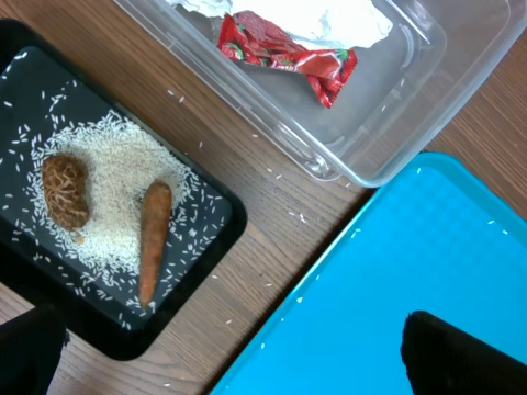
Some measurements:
Question: What forward distance along the gripper's pointing direction separates the fingertips from the brown food chunk seen at (63, 169) in cm?
Answer: 21.7 cm.

Question: If I want the fingers aimed exactly at the black tray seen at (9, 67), how do I shift them without going forward in cm?
Answer: Left: 20.1 cm; up: 3.8 cm.

Question: Verify: TCP axis passes within 4 cm of the rice seen at (126, 159).
Answer: Nope.

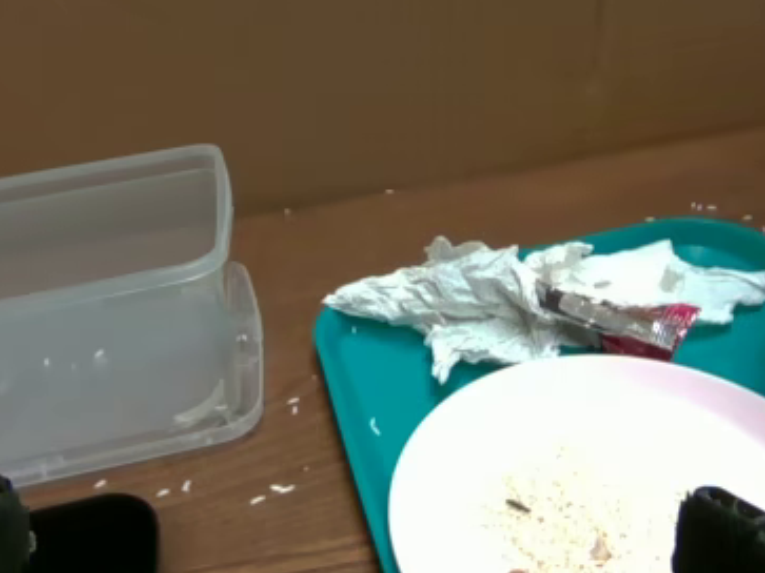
Question: What forward distance along the gripper's pointing direction separates the fingertips from the white plate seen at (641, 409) in cm?
Answer: 19.1 cm.

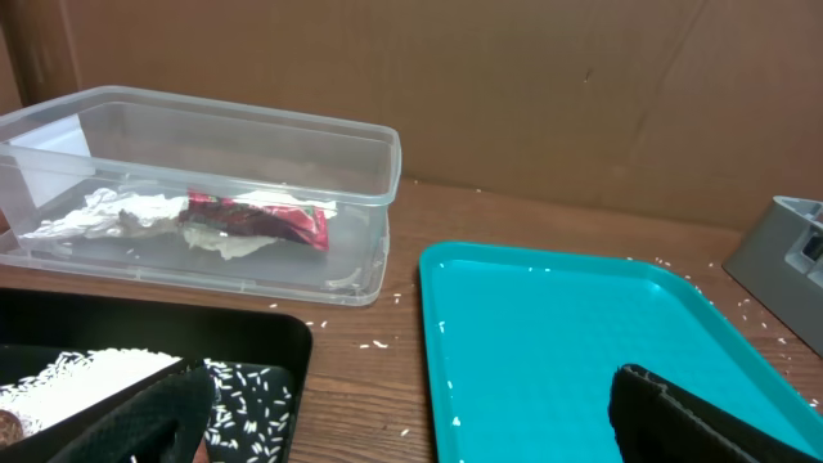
Question: What forward distance along the gripper's pointing direction separates the fingertips from the black tray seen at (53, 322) in cm?
Answer: 14.3 cm.

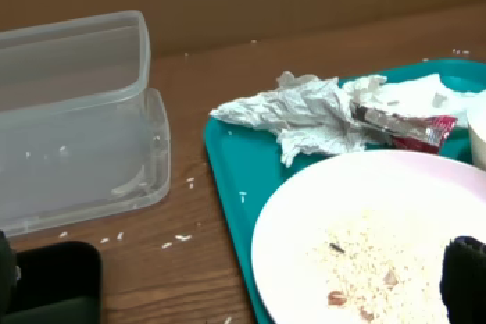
Question: What forward distance along the gripper's pointing direction separates the fingertips from the red wrapper in cm?
Answer: 22.5 cm.

